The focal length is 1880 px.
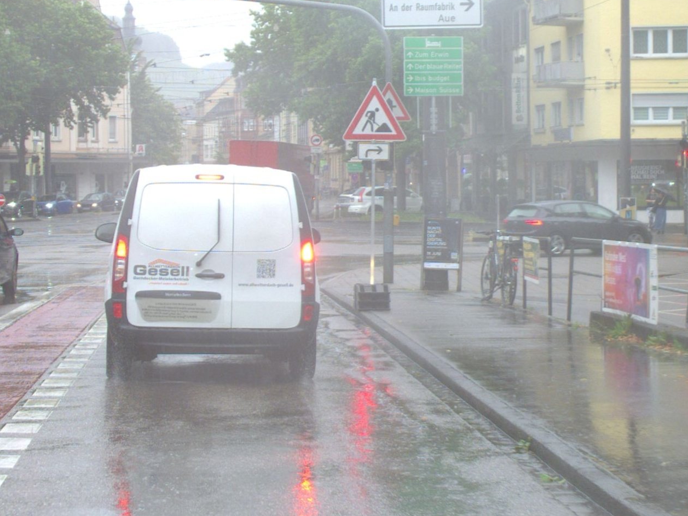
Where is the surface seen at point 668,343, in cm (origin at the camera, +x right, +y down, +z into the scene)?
(311, 81, 1797)

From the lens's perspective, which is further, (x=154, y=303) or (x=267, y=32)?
(x=267, y=32)

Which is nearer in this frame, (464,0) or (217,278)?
(217,278)

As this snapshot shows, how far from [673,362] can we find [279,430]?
485 cm

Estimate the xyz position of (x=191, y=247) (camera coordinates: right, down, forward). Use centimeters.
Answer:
(-120, -9, 1482)

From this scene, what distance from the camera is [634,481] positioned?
9.66 metres

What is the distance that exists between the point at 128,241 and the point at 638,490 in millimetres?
6449

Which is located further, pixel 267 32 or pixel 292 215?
pixel 267 32

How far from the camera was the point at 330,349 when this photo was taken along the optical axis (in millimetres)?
14903

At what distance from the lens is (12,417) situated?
13066 millimetres

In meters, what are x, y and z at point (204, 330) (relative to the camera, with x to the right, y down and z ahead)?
(-1.09, 0.56, 14.80)

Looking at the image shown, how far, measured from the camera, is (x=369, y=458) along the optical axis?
24.7 metres

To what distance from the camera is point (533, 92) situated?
1270 inches

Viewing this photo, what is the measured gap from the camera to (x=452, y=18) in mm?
32256

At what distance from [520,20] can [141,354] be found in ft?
60.9

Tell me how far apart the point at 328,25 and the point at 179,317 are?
59.5 ft

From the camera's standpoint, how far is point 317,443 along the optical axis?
1498 cm

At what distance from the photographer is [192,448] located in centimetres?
1479

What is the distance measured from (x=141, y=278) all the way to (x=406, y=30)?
18.2 m

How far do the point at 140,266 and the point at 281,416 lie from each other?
161 centimetres

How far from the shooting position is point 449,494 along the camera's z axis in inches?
1284
